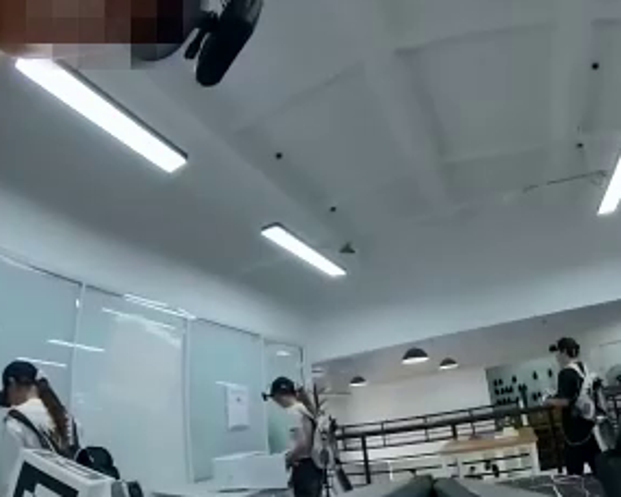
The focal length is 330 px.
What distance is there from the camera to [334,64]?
300.1 centimetres

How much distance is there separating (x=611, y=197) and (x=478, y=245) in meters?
2.31

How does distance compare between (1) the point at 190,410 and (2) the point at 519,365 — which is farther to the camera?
(2) the point at 519,365

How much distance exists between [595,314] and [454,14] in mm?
5636

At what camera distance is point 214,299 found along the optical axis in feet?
15.10

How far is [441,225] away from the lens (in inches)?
198.88

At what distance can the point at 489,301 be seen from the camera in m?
4.23

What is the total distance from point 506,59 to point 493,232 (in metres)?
2.79

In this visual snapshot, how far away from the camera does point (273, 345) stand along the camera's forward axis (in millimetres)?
4948

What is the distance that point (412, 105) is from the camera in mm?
3266

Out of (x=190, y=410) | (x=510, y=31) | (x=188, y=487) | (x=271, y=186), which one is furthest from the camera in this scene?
(x=271, y=186)

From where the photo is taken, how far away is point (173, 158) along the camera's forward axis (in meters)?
2.62

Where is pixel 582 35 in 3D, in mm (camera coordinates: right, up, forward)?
(2219, 2118, 2112)

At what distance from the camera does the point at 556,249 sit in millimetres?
3948

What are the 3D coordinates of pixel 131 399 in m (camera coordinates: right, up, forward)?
(-1.960, -1.459, 3.236)

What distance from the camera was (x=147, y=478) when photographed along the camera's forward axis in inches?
114.12

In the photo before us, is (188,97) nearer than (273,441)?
Yes

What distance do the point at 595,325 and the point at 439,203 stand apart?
3.95m

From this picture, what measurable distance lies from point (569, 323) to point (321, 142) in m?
5.37

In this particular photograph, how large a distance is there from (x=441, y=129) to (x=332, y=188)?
1.60 m

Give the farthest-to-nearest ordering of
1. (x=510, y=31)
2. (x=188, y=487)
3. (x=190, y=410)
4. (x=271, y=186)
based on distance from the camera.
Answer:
(x=271, y=186), (x=190, y=410), (x=188, y=487), (x=510, y=31)

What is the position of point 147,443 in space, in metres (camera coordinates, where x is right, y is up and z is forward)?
(-1.831, -1.887, 3.092)

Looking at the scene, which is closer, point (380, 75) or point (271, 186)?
point (380, 75)
